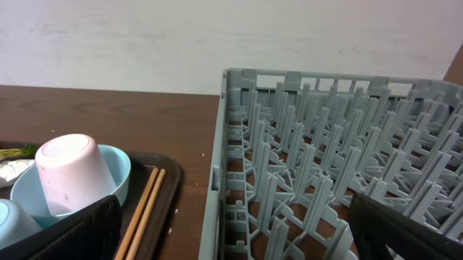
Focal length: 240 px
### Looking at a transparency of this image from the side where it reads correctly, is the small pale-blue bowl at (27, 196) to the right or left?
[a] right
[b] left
[b] left

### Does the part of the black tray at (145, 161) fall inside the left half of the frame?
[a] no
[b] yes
[b] yes

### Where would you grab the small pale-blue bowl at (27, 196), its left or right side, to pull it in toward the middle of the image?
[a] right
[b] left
[a] right

